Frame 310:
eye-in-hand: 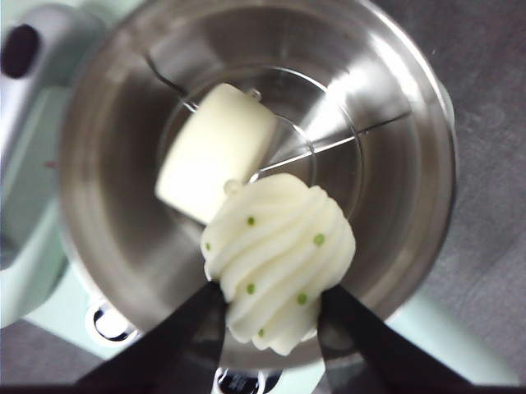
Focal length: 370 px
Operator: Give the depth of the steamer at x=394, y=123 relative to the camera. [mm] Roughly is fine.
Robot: 153 mm
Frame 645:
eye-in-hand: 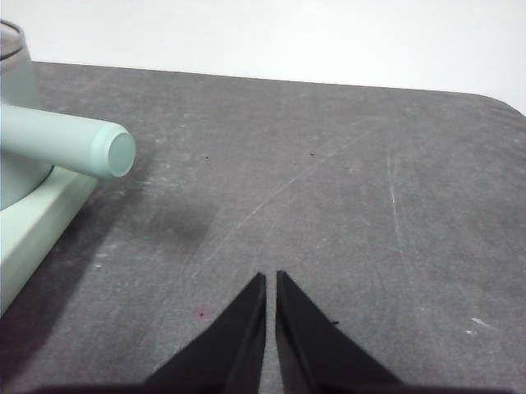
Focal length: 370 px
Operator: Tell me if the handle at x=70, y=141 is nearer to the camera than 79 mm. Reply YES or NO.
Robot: NO
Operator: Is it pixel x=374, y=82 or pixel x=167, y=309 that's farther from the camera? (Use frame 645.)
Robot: Pixel x=374, y=82
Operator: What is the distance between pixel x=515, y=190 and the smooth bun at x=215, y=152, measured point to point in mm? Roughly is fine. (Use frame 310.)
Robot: 234 mm
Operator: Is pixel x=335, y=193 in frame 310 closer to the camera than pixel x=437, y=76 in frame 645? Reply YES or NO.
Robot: YES
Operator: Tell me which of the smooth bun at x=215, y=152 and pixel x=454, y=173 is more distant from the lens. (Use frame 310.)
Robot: The smooth bun at x=215, y=152
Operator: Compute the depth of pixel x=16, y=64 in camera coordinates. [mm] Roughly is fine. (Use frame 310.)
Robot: 159 mm
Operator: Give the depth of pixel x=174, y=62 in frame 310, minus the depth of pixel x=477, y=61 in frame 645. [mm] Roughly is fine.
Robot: -472 mm
